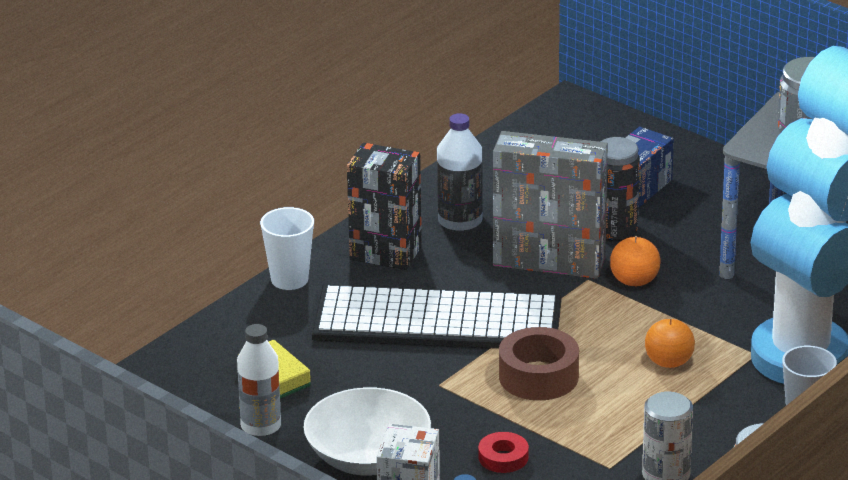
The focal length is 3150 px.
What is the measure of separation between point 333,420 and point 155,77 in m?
2.268

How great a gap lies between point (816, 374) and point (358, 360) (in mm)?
663

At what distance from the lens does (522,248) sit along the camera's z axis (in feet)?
15.565

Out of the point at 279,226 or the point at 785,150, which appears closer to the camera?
the point at 785,150

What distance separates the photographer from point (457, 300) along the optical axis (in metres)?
4.666

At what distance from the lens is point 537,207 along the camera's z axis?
4698 millimetres

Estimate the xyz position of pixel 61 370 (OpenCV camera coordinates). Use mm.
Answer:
(-470, 169, 4082)

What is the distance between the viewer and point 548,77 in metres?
6.534

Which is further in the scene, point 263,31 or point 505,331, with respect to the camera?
point 263,31

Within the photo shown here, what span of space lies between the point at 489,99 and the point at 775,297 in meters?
2.033

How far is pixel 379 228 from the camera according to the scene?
15.563ft

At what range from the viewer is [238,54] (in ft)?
21.756

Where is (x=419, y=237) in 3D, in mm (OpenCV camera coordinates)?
(-7, -4, 4802)

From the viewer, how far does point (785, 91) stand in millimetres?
4606

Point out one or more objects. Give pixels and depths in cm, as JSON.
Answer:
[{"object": "bottle", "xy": [258, 384], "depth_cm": 437.5}, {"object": "box", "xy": [549, 204], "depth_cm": 469.0}]

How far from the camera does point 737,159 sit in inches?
181.24

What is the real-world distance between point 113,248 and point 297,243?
1400mm

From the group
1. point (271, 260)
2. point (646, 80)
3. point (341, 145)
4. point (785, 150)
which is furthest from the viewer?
point (341, 145)
